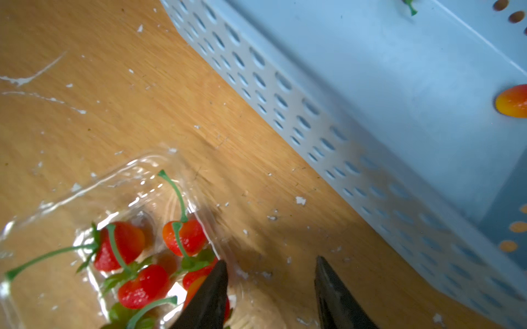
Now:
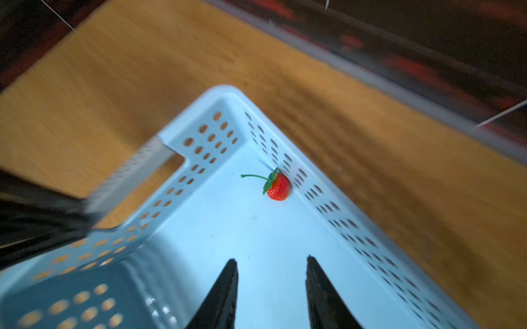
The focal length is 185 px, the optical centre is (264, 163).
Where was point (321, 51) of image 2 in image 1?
out of view
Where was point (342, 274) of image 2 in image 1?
[449, 28]
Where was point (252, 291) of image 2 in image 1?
[354, 43]
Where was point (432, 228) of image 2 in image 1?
out of view
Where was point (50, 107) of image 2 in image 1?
out of view
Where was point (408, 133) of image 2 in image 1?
out of view
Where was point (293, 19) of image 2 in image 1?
out of view
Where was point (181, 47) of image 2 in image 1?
out of view
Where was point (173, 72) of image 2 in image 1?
out of view
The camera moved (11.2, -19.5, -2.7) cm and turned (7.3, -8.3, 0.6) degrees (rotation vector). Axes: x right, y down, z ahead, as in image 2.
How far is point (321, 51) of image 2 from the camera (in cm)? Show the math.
Same point in image 1: out of view, so can't triangulate
Estimated depth ≈ 27.4 cm
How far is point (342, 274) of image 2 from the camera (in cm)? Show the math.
Same point in image 1: (449, 28)
Lens distortion: small, but non-square pixels can throw off triangulation
Estimated depth ≈ 17.9 cm
